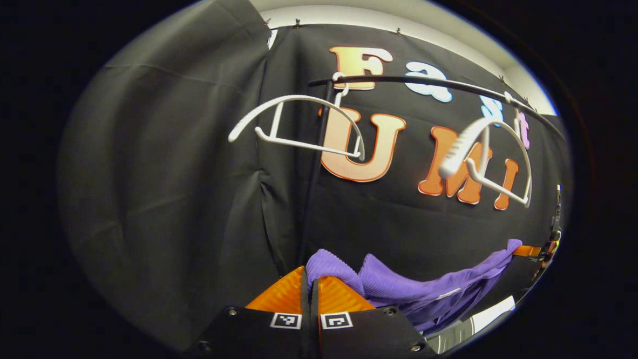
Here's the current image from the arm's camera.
[request] Which one is more distant from the lens: the spot at pixel <378, 133> or the rail located at <426, 80>? Answer in a sentence.
[reply] Out of the spot at pixel <378, 133> and the rail located at <426, 80>, the one further from the camera is the spot at pixel <378, 133>.
[request] Guess how far the spot at pixel <258, 156> is from the lens. A rough figure will do. Answer in a sentence.
[reply] The distance between the lens and the spot at pixel <258, 156> is 686 millimetres.
[request] What is the true 3D distance from the rail located at <426, 80> to the spot at pixel <446, 215>? A rough figure will do. Reply in plain English.
[reply] Straight-line distance, the rail located at <426, 80> to the spot at pixel <446, 215>: 614 millimetres.
[request] Kindly provide the distance between the spot at pixel <258, 156> and the spot at pixel <320, 100>. A rough figure will do. Answer in a sentence.
[reply] The distance separating the spot at pixel <258, 156> and the spot at pixel <320, 100> is roughly 507 millimetres.
[request] Between the spot at pixel <320, 100> and the spot at pixel <319, 72>, what's closest to the camera? Answer in a sentence.
[reply] Weighing the spot at pixel <320, 100> against the spot at pixel <319, 72> for camera distance, the nearer is the spot at pixel <320, 100>.
